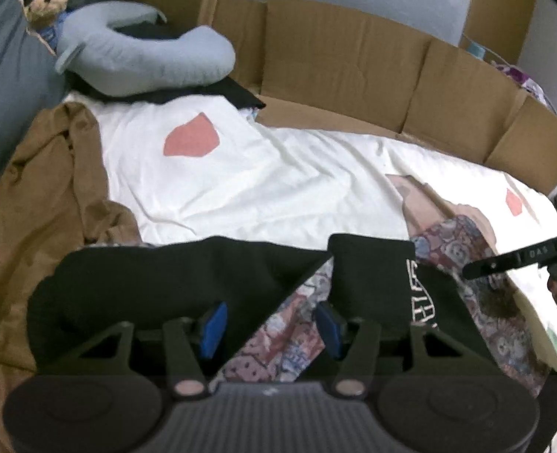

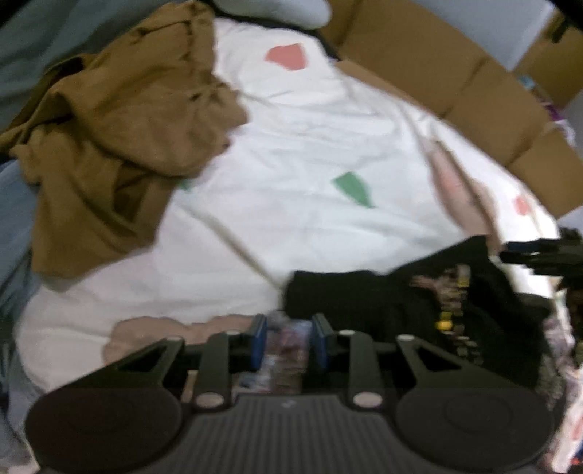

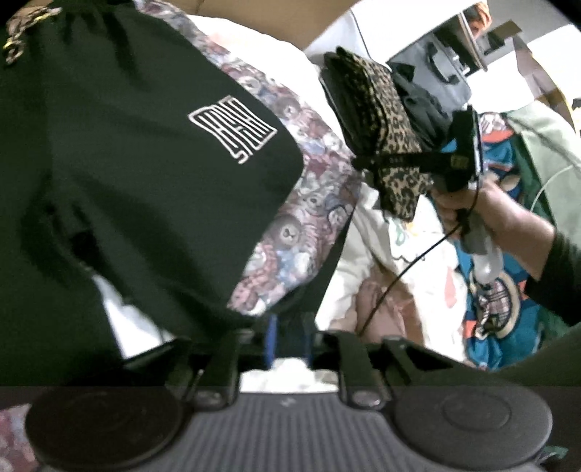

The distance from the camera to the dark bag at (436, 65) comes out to 58.5 cm.
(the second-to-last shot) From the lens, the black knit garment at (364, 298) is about 22.2 cm away.
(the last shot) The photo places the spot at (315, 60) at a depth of 45.4 cm.
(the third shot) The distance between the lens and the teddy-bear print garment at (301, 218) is 27.8 cm.
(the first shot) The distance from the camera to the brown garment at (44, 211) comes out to 20.7 cm.
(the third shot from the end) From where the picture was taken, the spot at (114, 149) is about 29.0 cm away.
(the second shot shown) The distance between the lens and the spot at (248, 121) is 27.9 cm.
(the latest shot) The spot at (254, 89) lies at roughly 29.3 cm from the camera.
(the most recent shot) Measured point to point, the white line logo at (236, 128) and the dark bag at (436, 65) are 76.5 cm apart.
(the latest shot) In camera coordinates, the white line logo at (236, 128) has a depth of 24.9 cm.
